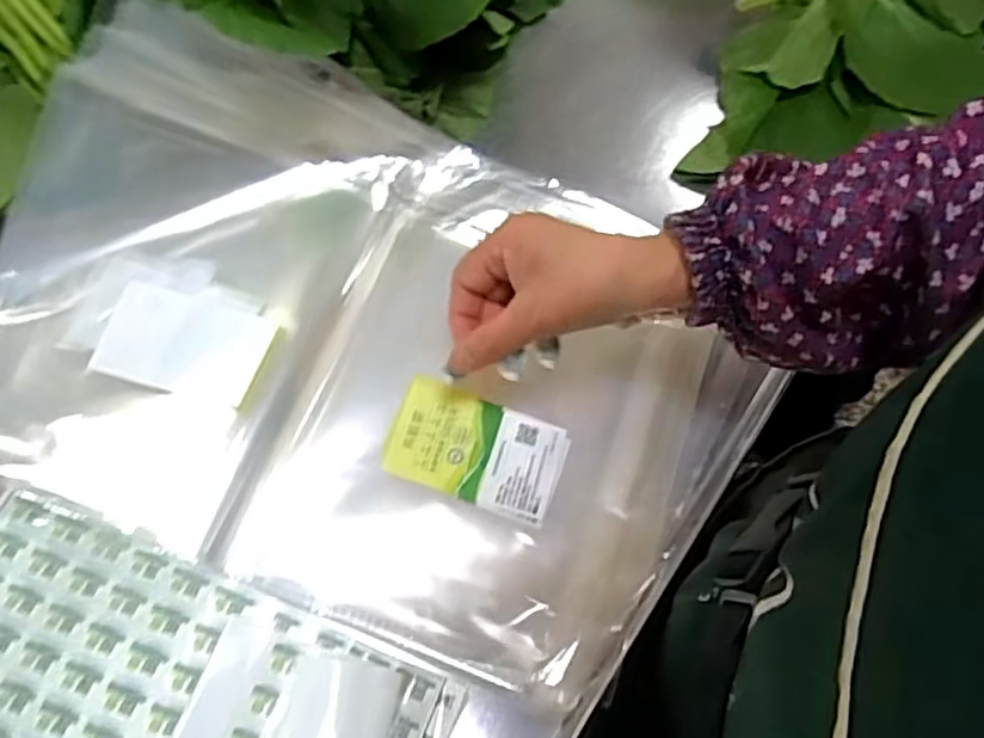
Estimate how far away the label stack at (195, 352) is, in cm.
45.4
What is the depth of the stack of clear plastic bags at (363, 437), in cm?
47.2
